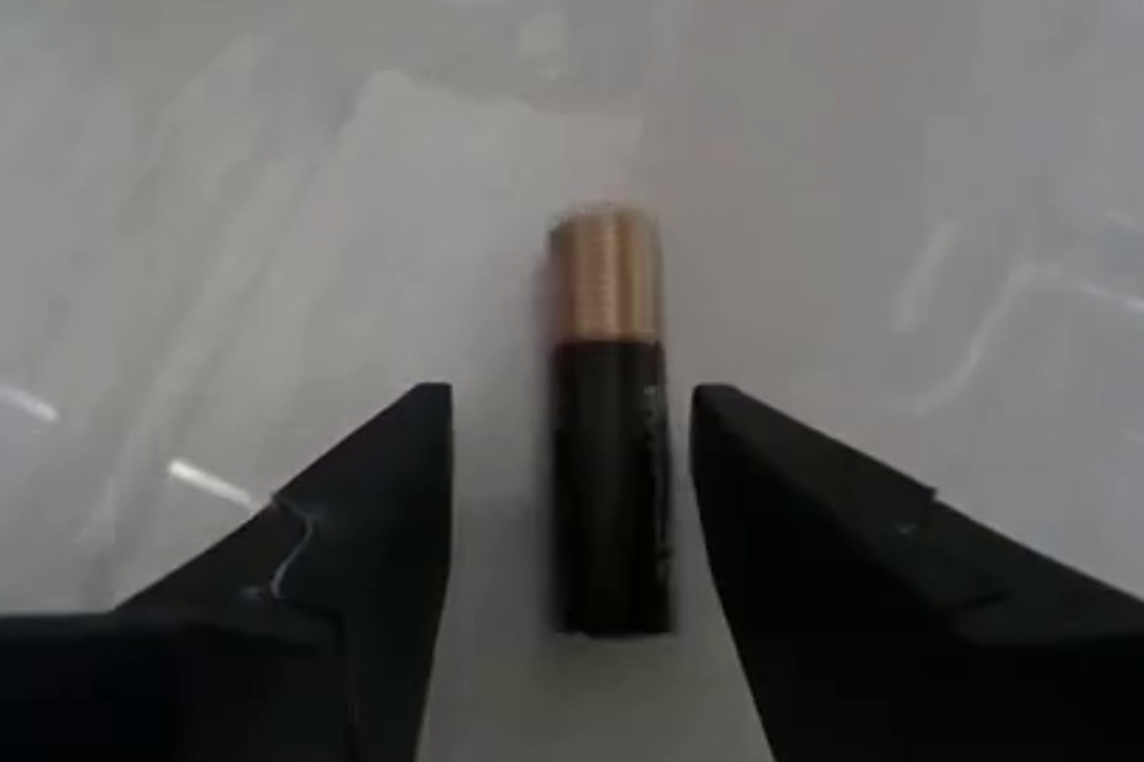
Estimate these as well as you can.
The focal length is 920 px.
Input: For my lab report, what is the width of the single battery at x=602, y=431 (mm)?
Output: 14 millimetres.
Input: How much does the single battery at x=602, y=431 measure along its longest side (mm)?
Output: 52 millimetres.
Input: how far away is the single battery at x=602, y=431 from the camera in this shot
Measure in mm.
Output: 107 millimetres.
